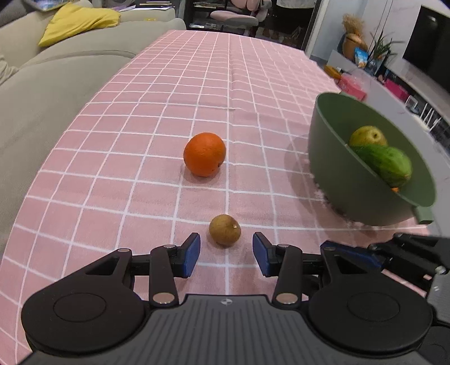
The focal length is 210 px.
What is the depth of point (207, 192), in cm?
20.4
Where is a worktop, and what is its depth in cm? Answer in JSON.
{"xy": [112, 157], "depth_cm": 21.2}
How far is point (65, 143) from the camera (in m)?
0.214
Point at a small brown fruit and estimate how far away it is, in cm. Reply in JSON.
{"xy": [225, 233], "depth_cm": 15.9}
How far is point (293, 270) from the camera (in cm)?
7.9
